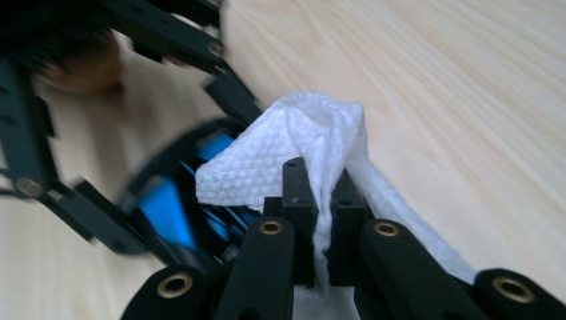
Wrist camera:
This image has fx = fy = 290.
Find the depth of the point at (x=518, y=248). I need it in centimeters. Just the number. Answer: 12.7
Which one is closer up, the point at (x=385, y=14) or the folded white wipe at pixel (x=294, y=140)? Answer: folded white wipe at pixel (x=294, y=140)
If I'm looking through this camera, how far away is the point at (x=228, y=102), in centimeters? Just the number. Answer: 13.9
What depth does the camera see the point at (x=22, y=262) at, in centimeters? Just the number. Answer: 14.7
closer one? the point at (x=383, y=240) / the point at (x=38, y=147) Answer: point at (x=383, y=240)
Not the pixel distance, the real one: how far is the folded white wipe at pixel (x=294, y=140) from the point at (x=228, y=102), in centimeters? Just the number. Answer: 6.1
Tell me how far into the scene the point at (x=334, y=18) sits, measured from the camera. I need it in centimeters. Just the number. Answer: 22.3
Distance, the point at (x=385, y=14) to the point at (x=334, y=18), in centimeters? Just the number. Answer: 3.8
